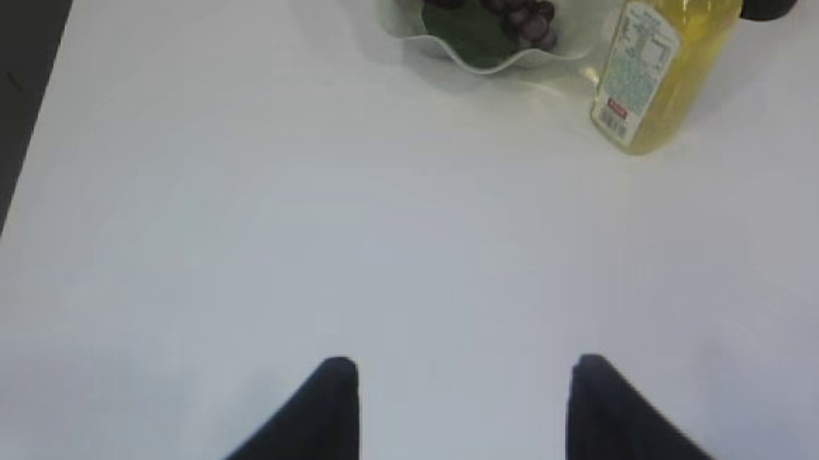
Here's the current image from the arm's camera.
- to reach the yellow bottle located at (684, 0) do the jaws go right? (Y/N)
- Y
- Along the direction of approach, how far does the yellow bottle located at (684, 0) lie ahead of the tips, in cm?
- ~31.9 centimetres
